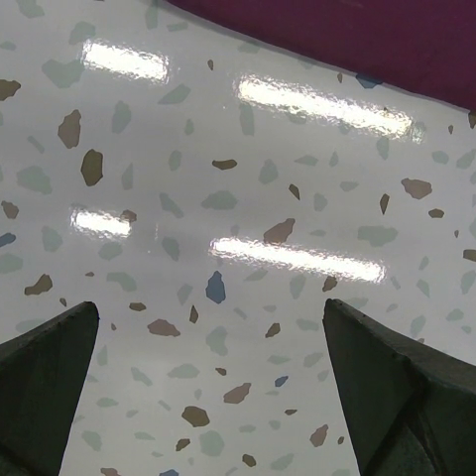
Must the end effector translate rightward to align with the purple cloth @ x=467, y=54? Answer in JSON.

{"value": true}

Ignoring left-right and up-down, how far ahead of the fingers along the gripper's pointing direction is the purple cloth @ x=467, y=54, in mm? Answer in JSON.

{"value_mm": 137}

